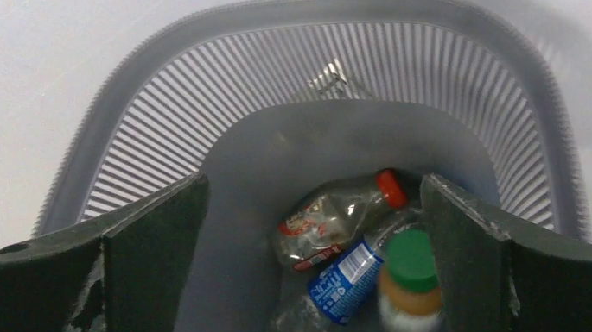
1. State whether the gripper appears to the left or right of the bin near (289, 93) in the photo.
Right
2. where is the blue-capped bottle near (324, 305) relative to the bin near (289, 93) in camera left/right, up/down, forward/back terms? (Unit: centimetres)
Right by 2.6 centimetres, down by 19.4 centimetres, forward by 6.8 centimetres
